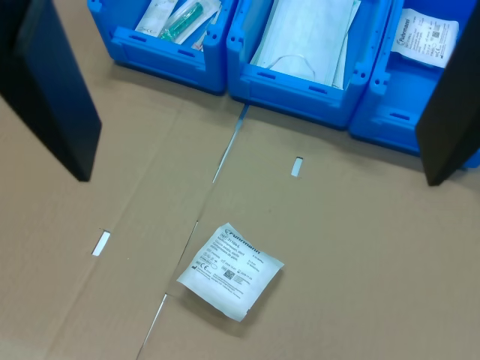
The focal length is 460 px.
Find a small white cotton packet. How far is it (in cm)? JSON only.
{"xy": [229, 273], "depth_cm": 42.5}
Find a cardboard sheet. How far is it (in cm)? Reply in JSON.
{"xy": [377, 247], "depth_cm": 48.4}
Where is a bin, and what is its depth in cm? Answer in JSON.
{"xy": [177, 63], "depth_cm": 53.4}
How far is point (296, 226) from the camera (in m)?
0.488
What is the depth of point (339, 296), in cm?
45.3
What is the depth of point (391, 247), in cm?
48.5
